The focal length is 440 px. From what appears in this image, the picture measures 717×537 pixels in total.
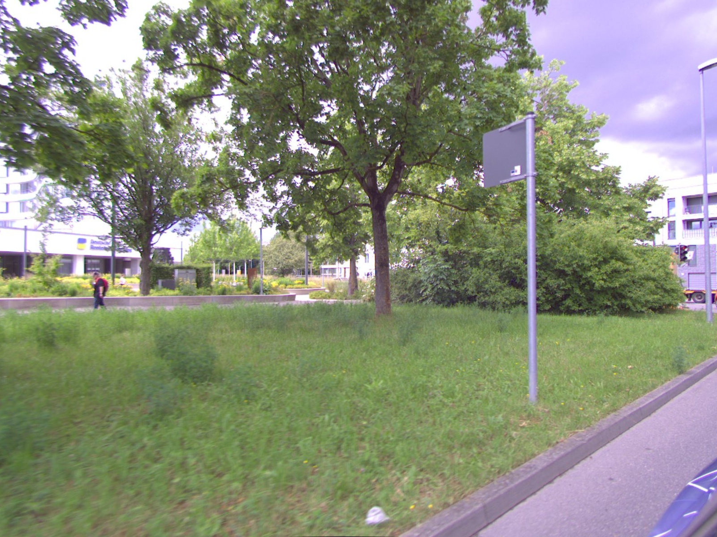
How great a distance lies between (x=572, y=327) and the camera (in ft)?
34.0

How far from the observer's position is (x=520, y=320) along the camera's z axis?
433 inches

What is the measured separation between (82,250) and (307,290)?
33.5 meters

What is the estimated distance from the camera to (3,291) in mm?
19150

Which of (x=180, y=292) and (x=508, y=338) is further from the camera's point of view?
(x=180, y=292)

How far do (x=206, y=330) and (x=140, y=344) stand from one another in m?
1.32

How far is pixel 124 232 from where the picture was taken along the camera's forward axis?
65.1 feet

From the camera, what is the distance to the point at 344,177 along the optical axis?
14492 millimetres

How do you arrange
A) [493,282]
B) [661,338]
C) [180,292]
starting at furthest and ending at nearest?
[180,292], [493,282], [661,338]

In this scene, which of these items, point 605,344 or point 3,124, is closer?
point 3,124

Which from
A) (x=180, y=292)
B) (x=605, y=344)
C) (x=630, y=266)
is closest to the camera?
(x=605, y=344)

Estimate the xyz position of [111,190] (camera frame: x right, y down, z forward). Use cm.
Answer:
(-1119, -341, 1980)

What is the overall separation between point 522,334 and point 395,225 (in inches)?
536

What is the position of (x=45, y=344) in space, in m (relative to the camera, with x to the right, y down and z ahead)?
(-5.40, 1.26, 7.52)

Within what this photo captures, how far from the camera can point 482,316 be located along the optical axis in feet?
36.9

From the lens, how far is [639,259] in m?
15.6

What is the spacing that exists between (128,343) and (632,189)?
956 inches

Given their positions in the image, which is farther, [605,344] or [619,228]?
[619,228]

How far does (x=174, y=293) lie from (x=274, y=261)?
112ft

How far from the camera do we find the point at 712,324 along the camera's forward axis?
12585 millimetres

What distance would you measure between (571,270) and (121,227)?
18.6 meters

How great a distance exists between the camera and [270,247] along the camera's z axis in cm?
5656

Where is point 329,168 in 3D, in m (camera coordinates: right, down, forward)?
(-0.80, -2.62, 12.08)
